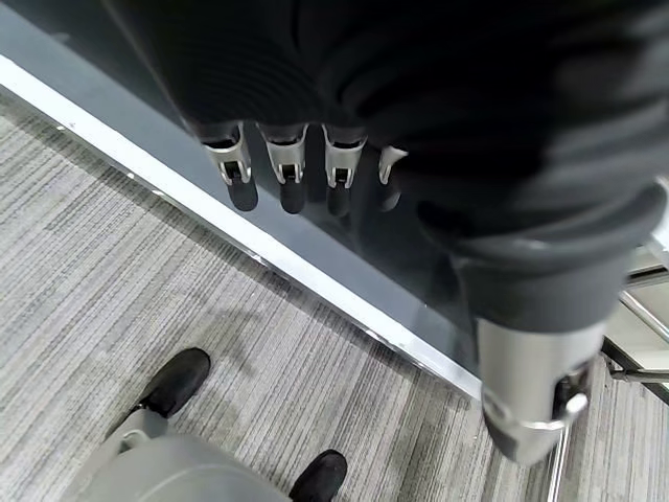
Q1. which is nearer, the spot at pixel (53,378) or the spot at pixel (284,484)
Answer in a sentence.
A1. The spot at pixel (53,378) is in front.

Q2. Range to the spot at pixel (106,244) in millimetres? Answer in a sentence.
A2. The depth is 565 mm.

Q3. Okay, the spot at pixel (87,357) versus the spot at pixel (100,166): which one's closer to the camera? Tell me briefly.
A3. Looks like the spot at pixel (87,357).

